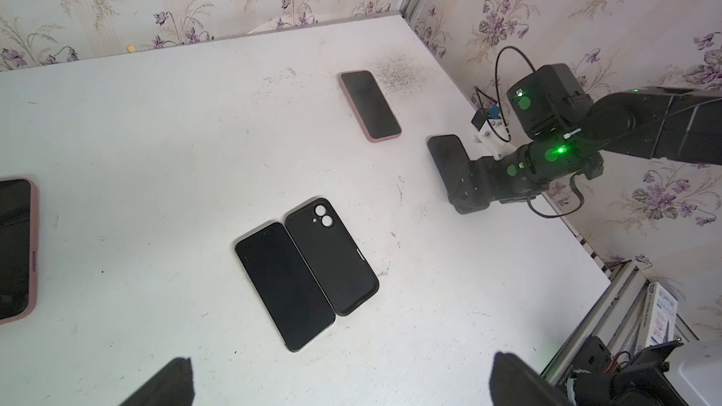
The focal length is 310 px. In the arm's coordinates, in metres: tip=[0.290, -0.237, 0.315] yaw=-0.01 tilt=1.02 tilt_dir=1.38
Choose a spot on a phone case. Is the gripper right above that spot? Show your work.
Phone case: pixel (343, 272)
Going straight down, the gripper lands at: (268, 385)
Error right in the image: about 0.084 m
Error up in the image: about 0.127 m
Image right, in the arm's axes = (cos(yaw), sin(yaw)) = (cos(-0.01), sin(-0.01)) = (1.000, -0.010)
Image up, in the arm's axes = (-sin(yaw), cos(yaw)) = (0.010, 1.000)
Move = error right * image right + error up * image up = 0.084 * (1.000, -0.010) + 0.127 * (0.010, 1.000) = (0.085, 0.126) m
New position = tip + move = (0.290, -0.237) + (0.085, 0.126) = (0.375, -0.111) m
Length of the move = sqrt(0.085^2 + 0.126^2) = 0.152 m
Lined up (within 0.02 m)? 0.152 >= 0.02, so no
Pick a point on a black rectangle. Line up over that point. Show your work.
Black rectangle: pixel (276, 266)
Going straight down, the gripper lands at: (268, 385)
Error right in the image: about -0.007 m, ignoring height (the point only appears right of the landing spot because of the viewpoint)
Error up in the image: about 0.125 m
Image right, in the arm's axes = (cos(yaw), sin(yaw)) = (cos(-0.01), sin(-0.01)) = (1.000, -0.010)
Image up, in the arm's axes = (-sin(yaw), cos(yaw)) = (0.010, 1.000)
Move = error right * image right + error up * image up = -0.007 * (1.000, -0.010) + 0.125 * (0.010, 1.000) = (-0.006, 0.125) m
New position = tip + move = (0.290, -0.237) + (-0.006, 0.125) = (0.284, -0.112) m
Length of the move = sqrt((-0.006)^2 + 0.125^2) = 0.125 m
Lined up before the move (within 0.02 m)? 0.125 >= 0.02, so no
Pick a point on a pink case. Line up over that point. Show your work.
Pink case: pixel (35, 213)
Going straight down, the gripper lands at: (268, 385)
Error right in the image: about -0.281 m
Error up in the image: about 0.157 m
Image right, in the arm's axes = (cos(yaw), sin(yaw)) = (cos(-0.01), sin(-0.01)) = (1.000, -0.010)
Image up, in the arm's axes = (-sin(yaw), cos(yaw)) = (0.010, 1.000)
Move = error right * image right + error up * image up = -0.281 * (1.000, -0.010) + 0.157 * (0.010, 1.000) = (-0.279, 0.160) m
New position = tip + move = (0.290, -0.237) + (-0.279, 0.160) = (0.011, -0.077) m
Length of the move = sqrt((-0.279)^2 + 0.160^2) = 0.322 m
Lined up before the move (within 0.02 m)? 0.322 >= 0.02, so no
